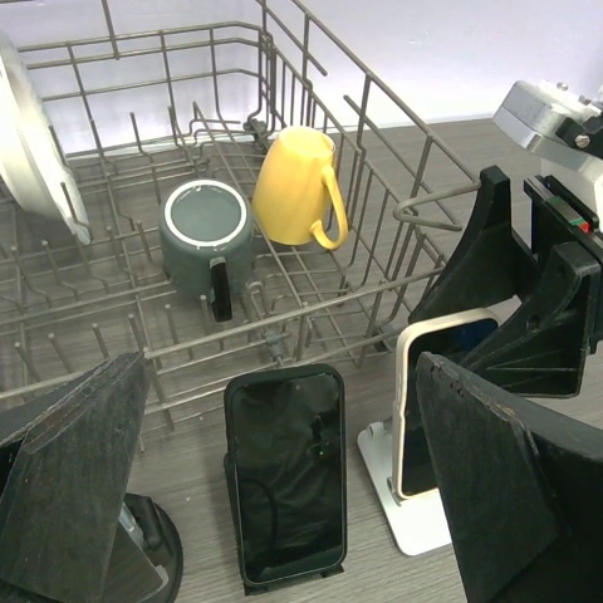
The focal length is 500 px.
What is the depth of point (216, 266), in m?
0.41
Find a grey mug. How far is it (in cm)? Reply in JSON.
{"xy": [206, 219], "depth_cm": 42.2}
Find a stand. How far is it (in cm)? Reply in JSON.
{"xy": [418, 521], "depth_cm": 40.0}
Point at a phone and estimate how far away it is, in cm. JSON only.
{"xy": [284, 413], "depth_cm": 29.7}
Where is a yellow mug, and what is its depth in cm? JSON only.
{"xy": [295, 185], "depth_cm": 46.3}
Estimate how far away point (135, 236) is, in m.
0.57
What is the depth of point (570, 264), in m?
0.23
